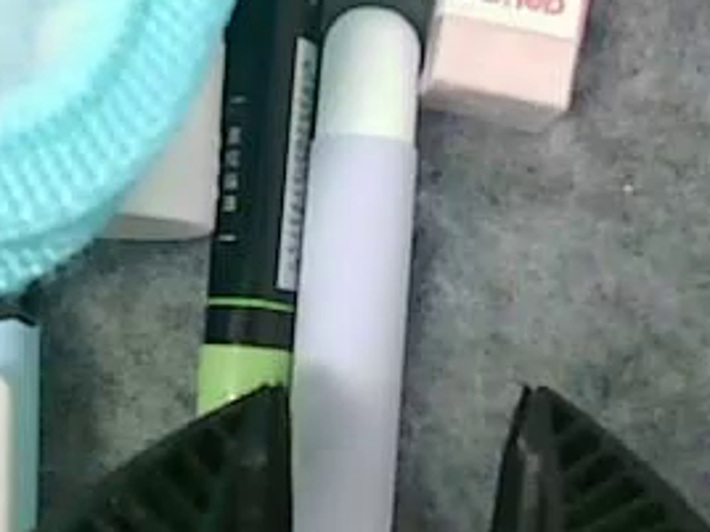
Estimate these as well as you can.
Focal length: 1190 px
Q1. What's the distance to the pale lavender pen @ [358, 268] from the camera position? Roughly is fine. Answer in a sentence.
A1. From the lens, the pale lavender pen @ [358, 268] is about 13 cm away.

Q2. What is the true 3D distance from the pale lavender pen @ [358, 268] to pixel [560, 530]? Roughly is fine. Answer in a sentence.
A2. The direct distance between the pale lavender pen @ [358, 268] and pixel [560, 530] works out to 4 cm.

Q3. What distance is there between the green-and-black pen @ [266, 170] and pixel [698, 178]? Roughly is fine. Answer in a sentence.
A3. Measured in 3D, the distance from the green-and-black pen @ [266, 170] to pixel [698, 178] is 5 cm.

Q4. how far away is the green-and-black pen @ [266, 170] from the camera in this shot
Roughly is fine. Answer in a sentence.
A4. The camera sees the green-and-black pen @ [266, 170] at a depth of 13 cm.

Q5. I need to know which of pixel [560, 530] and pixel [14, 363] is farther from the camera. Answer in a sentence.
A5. Out of pixel [560, 530] and pixel [14, 363], the one further from the camera is pixel [14, 363].

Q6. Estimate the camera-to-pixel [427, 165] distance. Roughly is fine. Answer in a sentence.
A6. In camera coordinates, pixel [427, 165] has a depth of 14 cm.

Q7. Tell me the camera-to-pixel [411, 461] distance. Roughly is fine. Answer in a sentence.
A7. From the viewpoint of this photo, pixel [411, 461] is 14 cm away.

